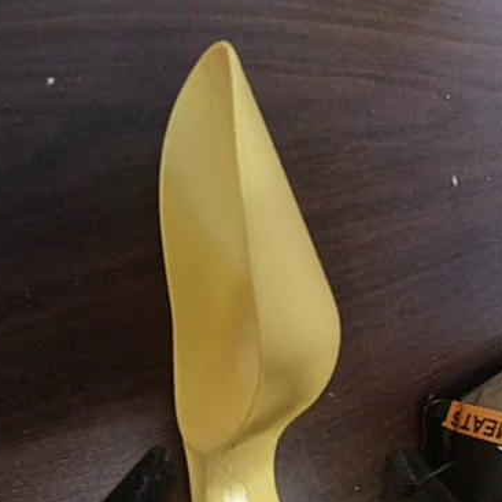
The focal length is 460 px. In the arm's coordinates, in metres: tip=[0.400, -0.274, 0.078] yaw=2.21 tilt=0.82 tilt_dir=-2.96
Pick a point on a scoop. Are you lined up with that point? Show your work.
Scoop: at (257, 329)
Going straight down, the gripper lands at: (242, 453)
Error right in the image: about -0.004 m
Error up in the image: about 0.033 m
Image right, in the arm's axes = (cos(yaw), sin(yaw)) = (cos(2.21), sin(2.21)) = (-0.597, 0.803)
Image up, in the arm's axes = (-sin(yaw), cos(yaw)) = (-0.803, -0.597)
Move = error right * image right + error up * image up = -0.004 * (-0.597, 0.803) + 0.033 * (-0.803, -0.597) = (-0.024, -0.023) m
Goal = tip + move = (0.400, -0.274) + (-0.024, -0.023) = (0.376, -0.297) m
Length of the move = sqrt((-0.024)^2 + (-0.023)^2) = 0.033 m
Lined up (within 0.02 m)? 0.033 >= 0.02, so no
